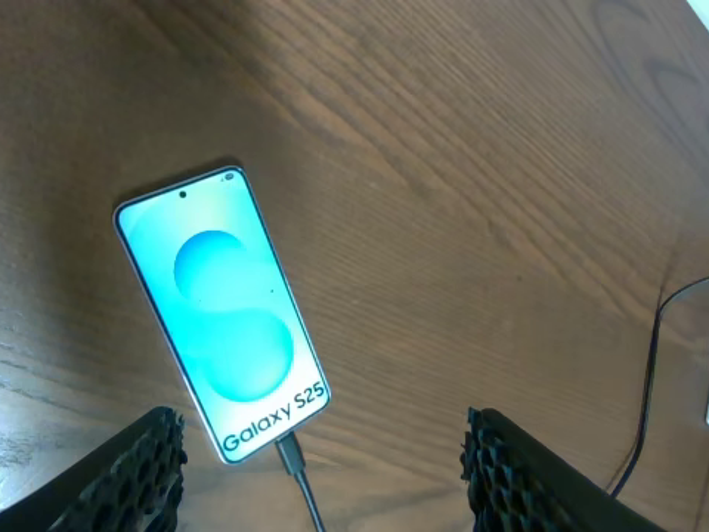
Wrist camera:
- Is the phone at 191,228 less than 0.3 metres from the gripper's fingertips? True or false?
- True
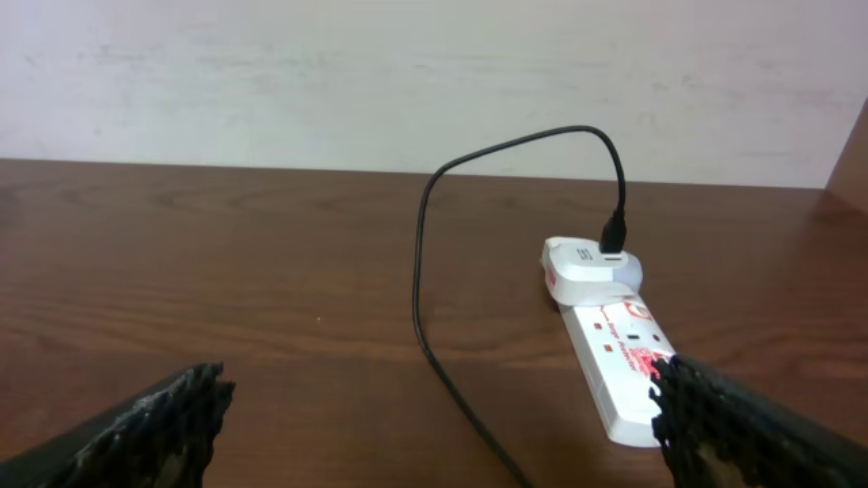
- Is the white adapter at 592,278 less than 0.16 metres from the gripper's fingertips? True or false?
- False
